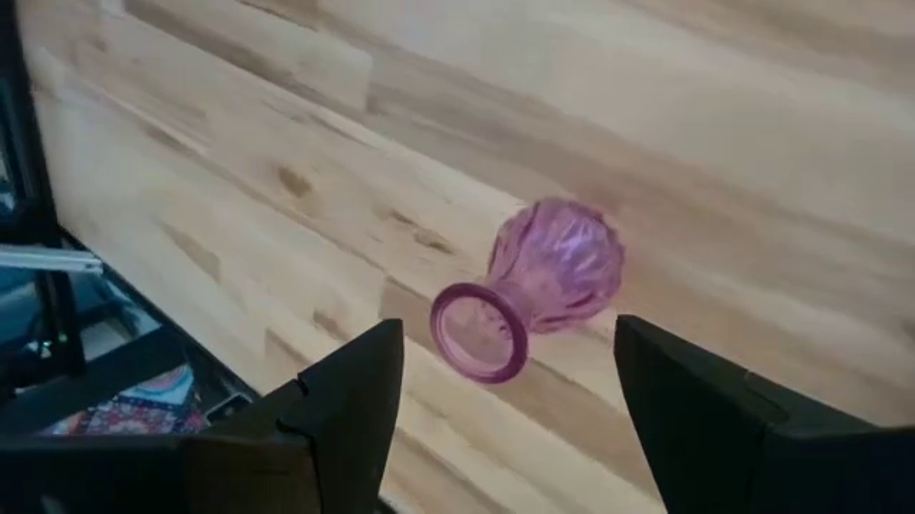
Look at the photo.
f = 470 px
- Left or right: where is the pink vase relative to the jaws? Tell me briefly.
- Should be right.
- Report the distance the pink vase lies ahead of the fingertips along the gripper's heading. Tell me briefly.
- Approximately 70 mm.
